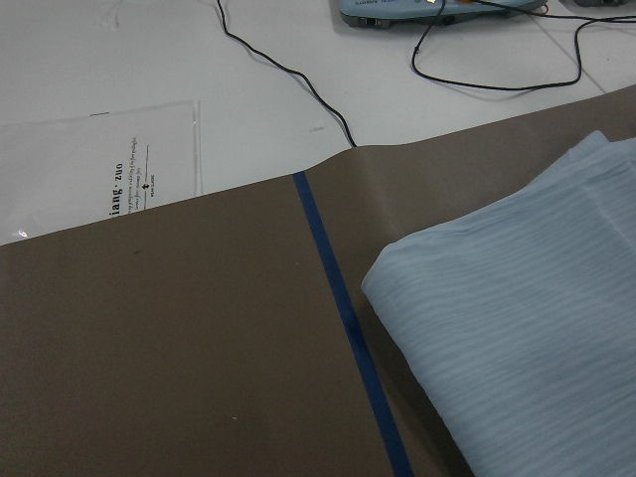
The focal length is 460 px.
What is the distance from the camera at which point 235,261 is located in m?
0.335

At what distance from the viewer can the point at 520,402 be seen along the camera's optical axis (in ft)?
0.874

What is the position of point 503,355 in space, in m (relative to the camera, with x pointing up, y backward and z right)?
(-0.069, -0.278, 0.111)

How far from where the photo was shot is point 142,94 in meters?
0.604

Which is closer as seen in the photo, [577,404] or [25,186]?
[577,404]

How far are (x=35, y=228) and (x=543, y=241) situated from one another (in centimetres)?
48.6

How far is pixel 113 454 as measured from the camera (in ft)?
0.881

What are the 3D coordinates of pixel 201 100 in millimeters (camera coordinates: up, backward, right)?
(180, -592, -150)

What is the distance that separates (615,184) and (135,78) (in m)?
0.575

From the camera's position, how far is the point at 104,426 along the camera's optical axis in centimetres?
27.7

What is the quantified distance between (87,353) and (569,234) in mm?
341

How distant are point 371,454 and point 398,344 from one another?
0.209 feet

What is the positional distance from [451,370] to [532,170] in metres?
0.197

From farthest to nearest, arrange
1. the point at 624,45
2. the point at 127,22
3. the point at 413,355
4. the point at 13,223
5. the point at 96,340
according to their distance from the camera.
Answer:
the point at 127,22
the point at 624,45
the point at 13,223
the point at 96,340
the point at 413,355

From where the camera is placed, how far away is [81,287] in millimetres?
331

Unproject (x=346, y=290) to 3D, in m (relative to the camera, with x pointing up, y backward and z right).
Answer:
(-0.034, -0.319, 0.019)

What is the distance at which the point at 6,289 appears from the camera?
1.094 feet

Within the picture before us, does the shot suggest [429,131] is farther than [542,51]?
No

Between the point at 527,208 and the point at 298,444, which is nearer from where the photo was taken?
the point at 298,444

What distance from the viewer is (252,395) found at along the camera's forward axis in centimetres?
28.3

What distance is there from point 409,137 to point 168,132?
29.0 centimetres

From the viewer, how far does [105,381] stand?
0.293 metres

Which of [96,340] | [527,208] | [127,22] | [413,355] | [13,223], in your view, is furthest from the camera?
[127,22]
